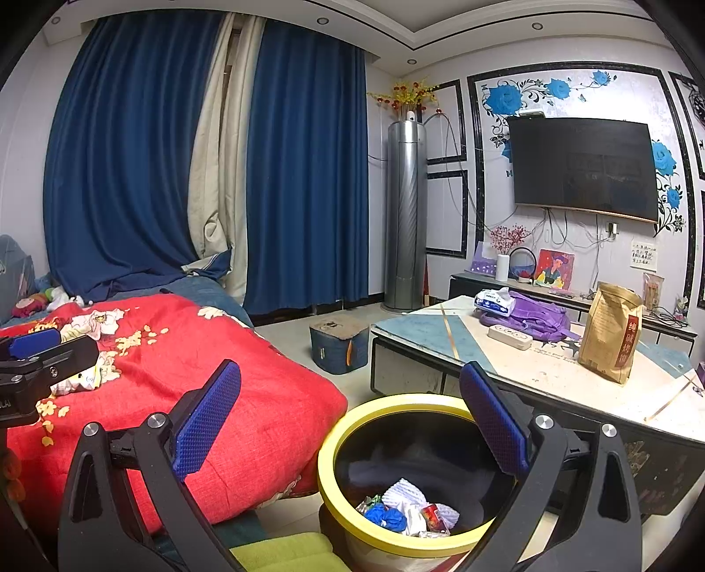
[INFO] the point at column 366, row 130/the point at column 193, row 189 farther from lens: point at column 366, row 130
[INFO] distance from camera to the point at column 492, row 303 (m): 0.93
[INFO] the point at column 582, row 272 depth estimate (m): 1.41
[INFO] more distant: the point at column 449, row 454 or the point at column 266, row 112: point at column 266, row 112
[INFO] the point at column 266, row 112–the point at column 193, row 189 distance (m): 0.81
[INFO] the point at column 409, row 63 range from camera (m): 2.09
